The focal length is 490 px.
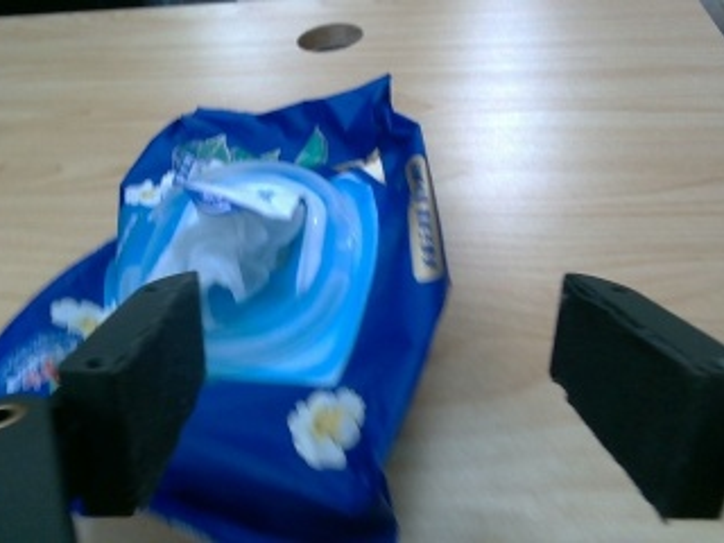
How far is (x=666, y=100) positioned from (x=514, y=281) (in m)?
0.16

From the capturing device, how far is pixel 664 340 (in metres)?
0.07

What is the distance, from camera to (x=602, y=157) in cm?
24.2

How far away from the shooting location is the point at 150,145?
0.22m

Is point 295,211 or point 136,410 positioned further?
point 295,211

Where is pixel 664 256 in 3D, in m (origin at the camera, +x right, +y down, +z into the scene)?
(0.118, -0.006, 0.197)

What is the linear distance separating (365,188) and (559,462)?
12.0 cm

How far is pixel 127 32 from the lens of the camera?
0.42 metres

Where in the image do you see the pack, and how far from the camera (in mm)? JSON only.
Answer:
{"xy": [256, 281], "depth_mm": 158}

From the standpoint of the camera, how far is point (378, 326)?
0.452 ft

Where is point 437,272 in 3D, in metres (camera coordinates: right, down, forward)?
(0.022, 0.000, 0.146)

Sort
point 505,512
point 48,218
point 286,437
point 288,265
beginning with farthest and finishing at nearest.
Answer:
point 48,218, point 288,265, point 505,512, point 286,437

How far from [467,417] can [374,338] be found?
0.05 meters

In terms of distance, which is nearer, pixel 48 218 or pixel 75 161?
pixel 48 218

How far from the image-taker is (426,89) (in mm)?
302

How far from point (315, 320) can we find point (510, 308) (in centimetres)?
8.0

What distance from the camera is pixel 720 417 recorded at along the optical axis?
6.6 cm

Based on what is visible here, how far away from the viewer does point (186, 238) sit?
0.541ft
